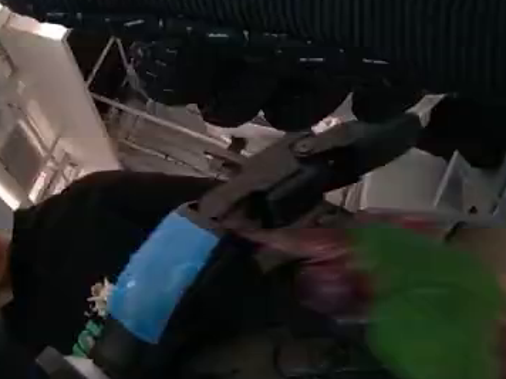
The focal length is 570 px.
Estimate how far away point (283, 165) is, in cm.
24.6
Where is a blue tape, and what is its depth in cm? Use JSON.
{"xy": [157, 276], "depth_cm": 22.3}
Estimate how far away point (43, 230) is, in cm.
64.8
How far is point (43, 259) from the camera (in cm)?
62.2
